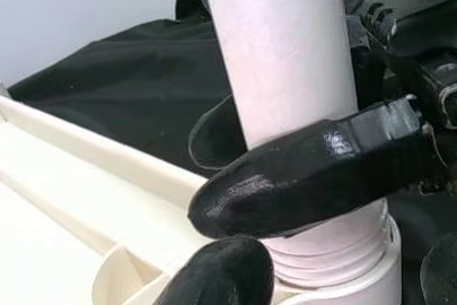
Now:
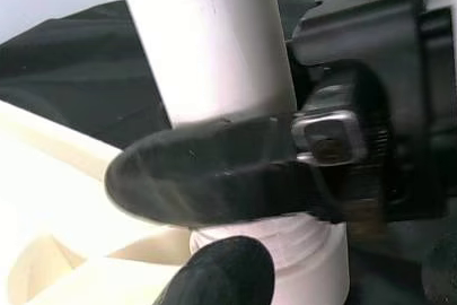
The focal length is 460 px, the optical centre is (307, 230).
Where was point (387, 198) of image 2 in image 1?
moved
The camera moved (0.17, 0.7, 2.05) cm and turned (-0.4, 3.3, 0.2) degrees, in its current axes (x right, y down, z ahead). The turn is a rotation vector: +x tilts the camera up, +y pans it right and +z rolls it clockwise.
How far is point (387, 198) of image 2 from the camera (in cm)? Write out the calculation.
Match in image 1: it moved, so can't triangulate
Estimated depth ≈ 10.9 cm
